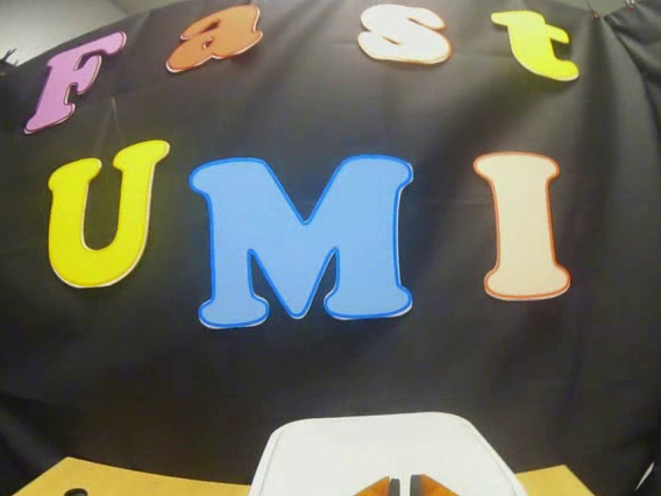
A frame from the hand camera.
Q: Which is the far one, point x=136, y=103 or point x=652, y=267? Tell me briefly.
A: Point x=136, y=103.
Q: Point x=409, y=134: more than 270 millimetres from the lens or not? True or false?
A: true
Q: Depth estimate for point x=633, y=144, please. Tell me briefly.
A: 554 millimetres, roughly.
